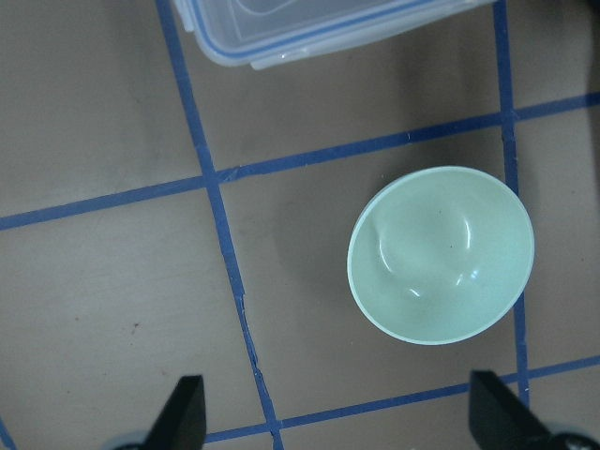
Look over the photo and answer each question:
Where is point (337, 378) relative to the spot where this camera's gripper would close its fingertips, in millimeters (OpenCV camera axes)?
(21, 83, 239)

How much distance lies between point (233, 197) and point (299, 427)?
0.230 m

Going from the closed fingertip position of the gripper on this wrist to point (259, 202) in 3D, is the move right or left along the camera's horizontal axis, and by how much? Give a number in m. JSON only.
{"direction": "left", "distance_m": 0.046}

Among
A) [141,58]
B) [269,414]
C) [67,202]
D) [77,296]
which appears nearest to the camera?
[141,58]

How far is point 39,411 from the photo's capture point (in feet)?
1.295

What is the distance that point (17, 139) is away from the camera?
1.075 feet

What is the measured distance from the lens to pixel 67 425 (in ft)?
1.312

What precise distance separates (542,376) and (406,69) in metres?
0.309

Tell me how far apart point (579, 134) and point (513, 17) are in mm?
107

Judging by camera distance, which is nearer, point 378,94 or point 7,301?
point 378,94

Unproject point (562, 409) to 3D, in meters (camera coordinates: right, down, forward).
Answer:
(0.252, 0.179, 0.420)

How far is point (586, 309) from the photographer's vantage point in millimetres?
390

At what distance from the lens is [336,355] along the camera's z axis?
15.45 inches

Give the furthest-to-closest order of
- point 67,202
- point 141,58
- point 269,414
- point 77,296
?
point 269,414, point 77,296, point 67,202, point 141,58

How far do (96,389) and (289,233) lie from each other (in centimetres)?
22.6

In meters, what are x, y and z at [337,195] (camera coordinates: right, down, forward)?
(0.029, -0.024, 0.351)

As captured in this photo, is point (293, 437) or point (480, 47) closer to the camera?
point (480, 47)

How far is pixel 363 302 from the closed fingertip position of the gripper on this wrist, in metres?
0.164

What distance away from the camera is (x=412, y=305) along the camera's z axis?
1.161 ft

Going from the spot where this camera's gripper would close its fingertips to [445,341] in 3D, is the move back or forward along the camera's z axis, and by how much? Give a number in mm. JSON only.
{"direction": "forward", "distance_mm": 169}

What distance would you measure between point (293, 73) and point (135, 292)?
0.219m

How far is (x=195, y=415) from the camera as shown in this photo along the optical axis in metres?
0.133

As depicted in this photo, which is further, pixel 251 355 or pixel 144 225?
pixel 251 355

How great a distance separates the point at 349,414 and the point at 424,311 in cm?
13.6

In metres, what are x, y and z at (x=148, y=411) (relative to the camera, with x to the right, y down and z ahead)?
(-0.141, 0.171, 0.400)

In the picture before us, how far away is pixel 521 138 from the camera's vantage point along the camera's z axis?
0.344 metres

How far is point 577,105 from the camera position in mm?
338
